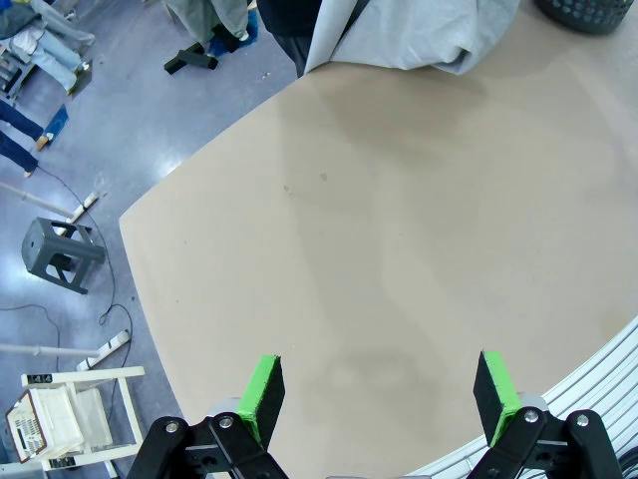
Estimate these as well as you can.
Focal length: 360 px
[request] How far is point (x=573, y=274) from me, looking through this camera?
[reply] Looking through the camera, point (x=573, y=274) is about 36.1 centimetres away.
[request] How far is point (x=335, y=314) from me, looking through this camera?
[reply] Looking through the camera, point (x=335, y=314) is about 44.5 centimetres away.
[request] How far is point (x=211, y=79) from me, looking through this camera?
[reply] Looking through the camera, point (x=211, y=79) is about 184.5 centimetres away.
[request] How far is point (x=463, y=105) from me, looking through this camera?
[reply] Looking through the camera, point (x=463, y=105) is about 45.4 centimetres away.
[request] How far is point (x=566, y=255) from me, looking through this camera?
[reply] Looking through the camera, point (x=566, y=255) is about 36.9 centimetres away.
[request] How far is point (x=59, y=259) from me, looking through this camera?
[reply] Looking through the camera, point (x=59, y=259) is about 171.3 centimetres away.
